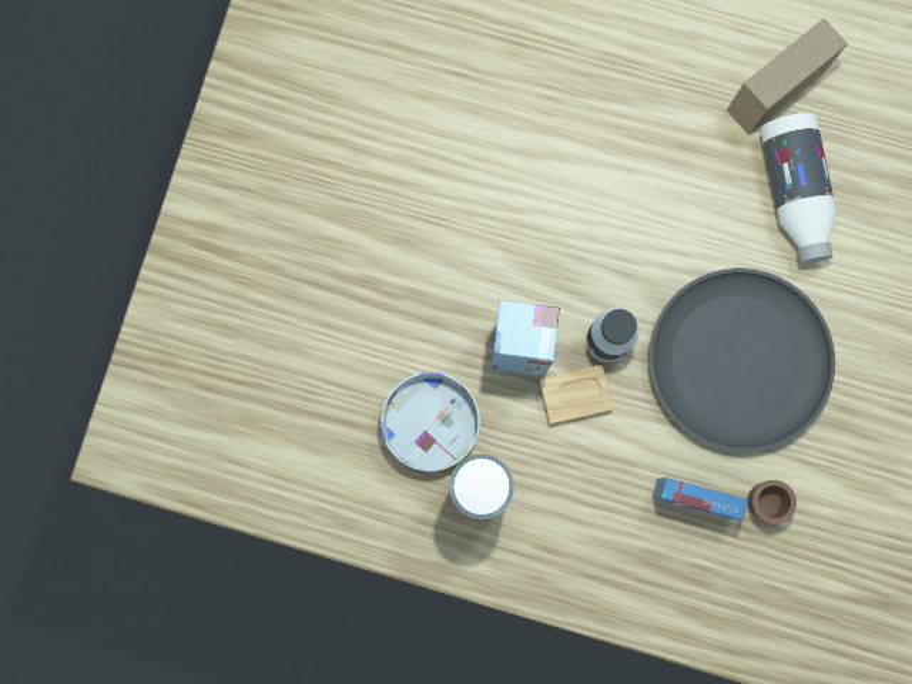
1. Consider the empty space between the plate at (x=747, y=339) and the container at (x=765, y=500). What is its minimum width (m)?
roughly 0.03 m
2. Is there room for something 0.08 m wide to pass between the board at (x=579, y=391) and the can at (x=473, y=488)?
no
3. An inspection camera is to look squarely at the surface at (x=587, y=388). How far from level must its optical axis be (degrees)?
roughly 89 degrees
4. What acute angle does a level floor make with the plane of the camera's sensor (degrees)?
roughly 8 degrees
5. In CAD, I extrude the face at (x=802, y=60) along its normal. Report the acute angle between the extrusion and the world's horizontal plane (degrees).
roughly 90 degrees
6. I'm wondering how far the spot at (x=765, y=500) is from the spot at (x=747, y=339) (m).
roughly 0.15 m
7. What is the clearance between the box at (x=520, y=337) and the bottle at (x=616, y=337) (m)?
roughly 0.03 m
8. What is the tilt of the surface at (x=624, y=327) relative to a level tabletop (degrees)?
roughly 0 degrees
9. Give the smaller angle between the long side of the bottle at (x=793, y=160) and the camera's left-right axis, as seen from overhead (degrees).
roughly 81 degrees
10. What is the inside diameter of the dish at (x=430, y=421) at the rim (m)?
roughly 0.09 m
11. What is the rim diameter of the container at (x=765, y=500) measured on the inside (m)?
roughly 0.03 m
